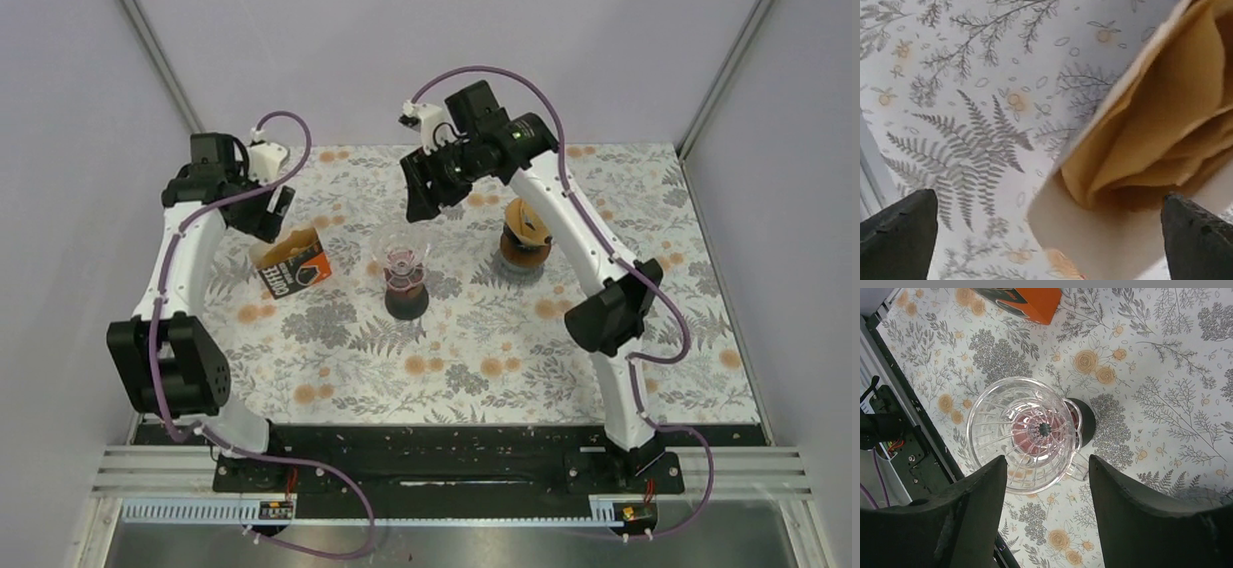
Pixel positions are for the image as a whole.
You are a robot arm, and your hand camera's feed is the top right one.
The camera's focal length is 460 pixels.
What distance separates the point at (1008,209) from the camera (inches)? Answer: 14.1 inches
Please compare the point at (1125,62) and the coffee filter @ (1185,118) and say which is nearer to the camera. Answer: The coffee filter @ (1185,118)
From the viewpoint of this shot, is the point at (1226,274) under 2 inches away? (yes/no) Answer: No
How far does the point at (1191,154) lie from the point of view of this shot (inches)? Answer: 8.2 inches
